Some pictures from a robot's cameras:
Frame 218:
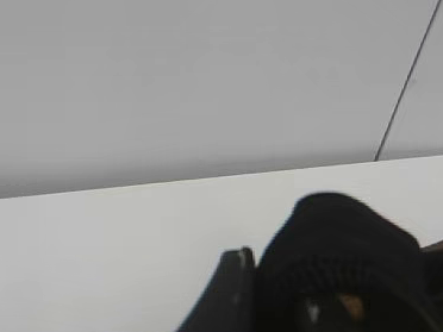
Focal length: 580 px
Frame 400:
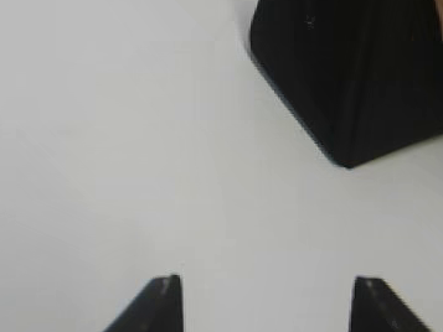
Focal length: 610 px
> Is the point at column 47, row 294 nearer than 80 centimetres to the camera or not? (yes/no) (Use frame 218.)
Yes.
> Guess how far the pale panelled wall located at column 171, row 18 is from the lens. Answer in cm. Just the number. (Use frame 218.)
43.8
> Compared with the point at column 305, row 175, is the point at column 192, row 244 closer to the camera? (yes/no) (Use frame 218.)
Yes.
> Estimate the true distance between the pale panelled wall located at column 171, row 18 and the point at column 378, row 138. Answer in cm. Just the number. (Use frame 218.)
26.6
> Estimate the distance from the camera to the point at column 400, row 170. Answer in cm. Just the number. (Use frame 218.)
58.1
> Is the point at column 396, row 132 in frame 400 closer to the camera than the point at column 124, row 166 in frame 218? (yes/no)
Yes.
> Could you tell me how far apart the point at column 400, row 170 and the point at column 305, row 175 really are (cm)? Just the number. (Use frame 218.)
10.6
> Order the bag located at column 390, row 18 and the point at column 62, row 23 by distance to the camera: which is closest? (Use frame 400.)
bag located at column 390, row 18
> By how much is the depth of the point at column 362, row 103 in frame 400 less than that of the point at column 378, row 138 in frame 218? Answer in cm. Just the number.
19.1
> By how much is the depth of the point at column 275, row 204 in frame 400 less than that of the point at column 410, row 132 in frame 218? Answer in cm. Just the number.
17.6
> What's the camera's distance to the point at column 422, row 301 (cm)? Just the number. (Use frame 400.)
38.1
